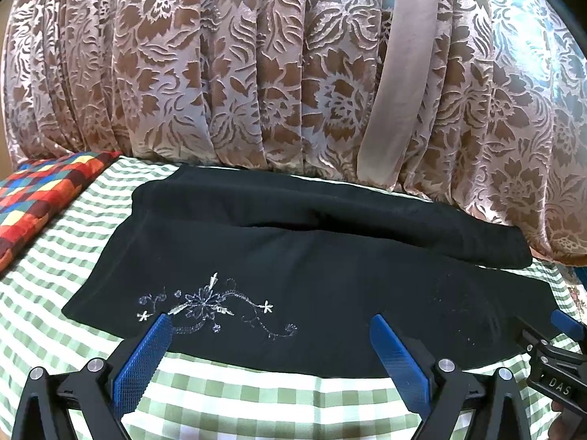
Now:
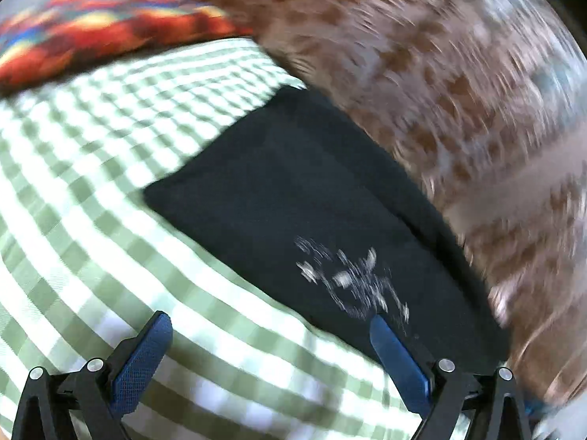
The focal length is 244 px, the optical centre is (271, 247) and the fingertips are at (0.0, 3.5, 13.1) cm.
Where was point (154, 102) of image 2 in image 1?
[65, 255]
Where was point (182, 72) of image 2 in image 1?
[80, 220]
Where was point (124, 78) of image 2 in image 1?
[46, 246]
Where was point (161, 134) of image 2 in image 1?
[71, 273]
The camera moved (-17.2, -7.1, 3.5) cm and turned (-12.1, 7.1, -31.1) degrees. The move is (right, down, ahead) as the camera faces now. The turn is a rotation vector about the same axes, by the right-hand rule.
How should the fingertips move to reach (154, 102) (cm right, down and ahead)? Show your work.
Match in image 1: (65, 255)
Lens distortion: too large to triangulate
Depth ≈ 15.9 cm
Right of the camera ≈ -9.7 cm
Down from the camera ≈ -11.9 cm
Offset = (right, down, depth) − fingertips = (-9.7, -11.9, 15.9) − (0.0, 3.5, 13.1) = (-9.7, -15.4, 2.8) cm
Between the fingers? no
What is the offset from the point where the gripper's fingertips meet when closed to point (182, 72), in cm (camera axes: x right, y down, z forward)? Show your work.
Match in image 1: (80, 220)
Lens distortion: too large to triangulate
Depth ≈ 21.2 cm
Right of the camera ≈ -10.1 cm
Down from the camera ≈ -19.8 cm
Offset = (right, down, depth) − fingertips = (-10.1, -19.8, 21.2) − (0.0, 3.5, 13.1) = (-10.1, -23.3, 8.1) cm
Between the fingers? no
